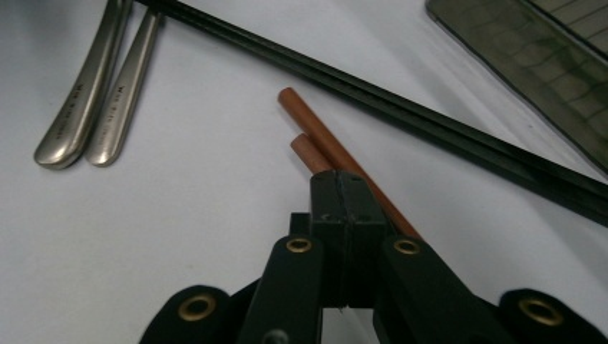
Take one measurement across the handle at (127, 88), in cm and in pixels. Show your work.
Actual size ≈ 1.2 cm
Edges: (114, 84), (138, 92)
Apparent size = √((138 − 114)² + (92 − 84)²) = 25 px
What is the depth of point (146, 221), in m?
0.117
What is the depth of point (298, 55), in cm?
13.9
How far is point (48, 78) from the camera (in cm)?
15.3
